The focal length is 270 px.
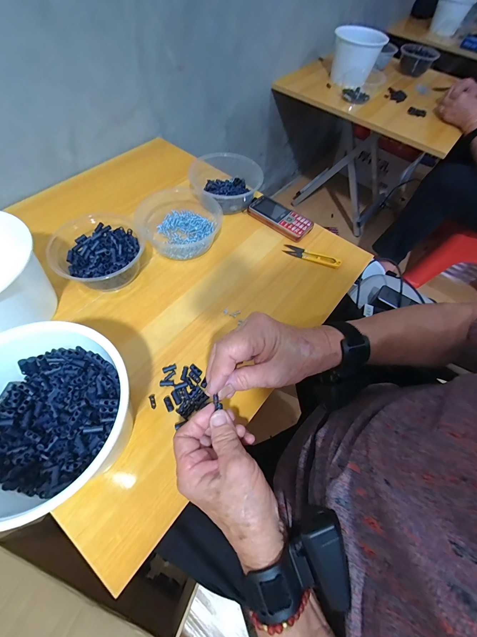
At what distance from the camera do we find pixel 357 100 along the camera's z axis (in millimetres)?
885

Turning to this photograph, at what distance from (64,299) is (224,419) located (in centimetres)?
32.7

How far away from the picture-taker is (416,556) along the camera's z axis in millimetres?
182

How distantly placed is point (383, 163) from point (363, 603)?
1.645 meters

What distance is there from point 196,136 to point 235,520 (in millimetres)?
879

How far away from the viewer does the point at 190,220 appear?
20.13 inches

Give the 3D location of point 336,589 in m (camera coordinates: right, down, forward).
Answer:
(0.080, 0.223, 0.221)

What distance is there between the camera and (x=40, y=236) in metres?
0.482

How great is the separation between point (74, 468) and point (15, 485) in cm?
6.6

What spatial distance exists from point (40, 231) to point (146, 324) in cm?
30.9

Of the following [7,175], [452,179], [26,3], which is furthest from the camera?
[452,179]

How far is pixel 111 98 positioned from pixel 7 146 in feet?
0.736

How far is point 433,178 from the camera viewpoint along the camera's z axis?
0.825m

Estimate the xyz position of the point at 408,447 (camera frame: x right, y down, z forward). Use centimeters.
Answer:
(16.7, 12.6, 26.3)

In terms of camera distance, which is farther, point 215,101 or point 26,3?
point 215,101

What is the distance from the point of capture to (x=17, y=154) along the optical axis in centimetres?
48.8

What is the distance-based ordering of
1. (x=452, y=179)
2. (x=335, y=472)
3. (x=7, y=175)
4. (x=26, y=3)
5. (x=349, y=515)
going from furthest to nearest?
(x=452, y=179), (x=7, y=175), (x=26, y=3), (x=335, y=472), (x=349, y=515)

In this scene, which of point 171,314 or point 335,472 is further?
point 171,314

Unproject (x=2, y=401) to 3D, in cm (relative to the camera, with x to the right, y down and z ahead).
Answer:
(-24.9, 8.7, 28.3)

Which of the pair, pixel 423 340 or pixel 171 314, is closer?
pixel 423 340

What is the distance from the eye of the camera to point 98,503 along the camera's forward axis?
11.71 inches

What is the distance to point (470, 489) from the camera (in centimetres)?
21.0

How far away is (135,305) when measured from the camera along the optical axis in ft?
1.383
